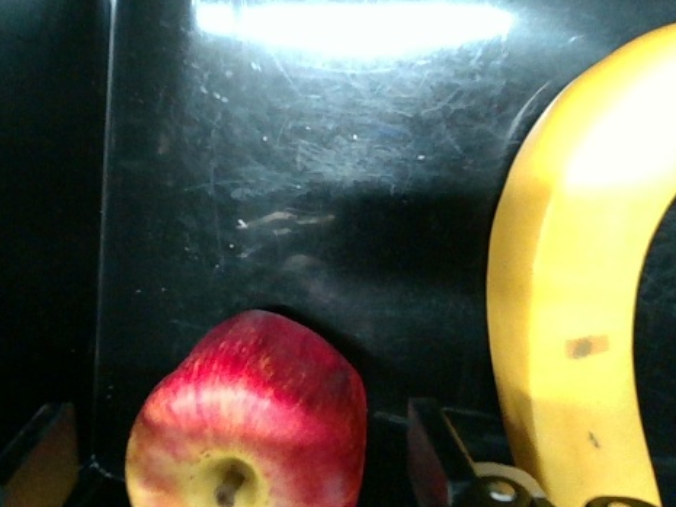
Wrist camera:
For a straight-on approach to the banana, shift the end effector 3.6 inches right and 2.8 inches up.
